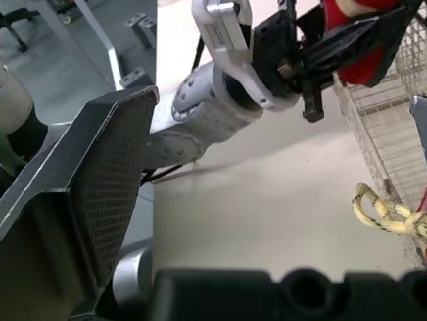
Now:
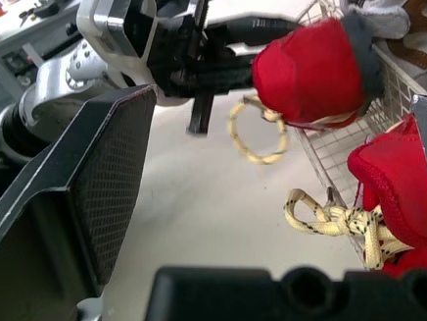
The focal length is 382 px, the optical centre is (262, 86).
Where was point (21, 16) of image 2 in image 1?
out of view
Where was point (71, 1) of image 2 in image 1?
out of view
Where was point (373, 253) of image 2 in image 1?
out of view
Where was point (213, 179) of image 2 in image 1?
[260, 145]
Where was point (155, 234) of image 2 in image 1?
[203, 192]
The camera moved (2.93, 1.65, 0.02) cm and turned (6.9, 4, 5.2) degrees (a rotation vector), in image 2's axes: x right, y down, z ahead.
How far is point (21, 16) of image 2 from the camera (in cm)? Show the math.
In image 1: out of view, so can't triangulate
Depth: about 118.5 cm
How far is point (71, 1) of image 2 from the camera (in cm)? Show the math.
In image 1: out of view, so can't triangulate
Depth: about 116.4 cm
